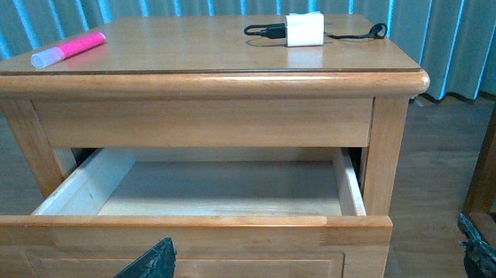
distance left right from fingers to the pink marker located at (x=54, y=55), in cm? 26.6 centimetres to the left.
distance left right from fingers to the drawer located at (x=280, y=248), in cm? 1.2 centimetres to the left.
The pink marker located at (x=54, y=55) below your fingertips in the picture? No.
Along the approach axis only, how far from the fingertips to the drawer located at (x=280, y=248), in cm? 16.1 centimetres.
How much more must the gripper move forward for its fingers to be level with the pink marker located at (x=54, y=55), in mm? 325 millimetres.
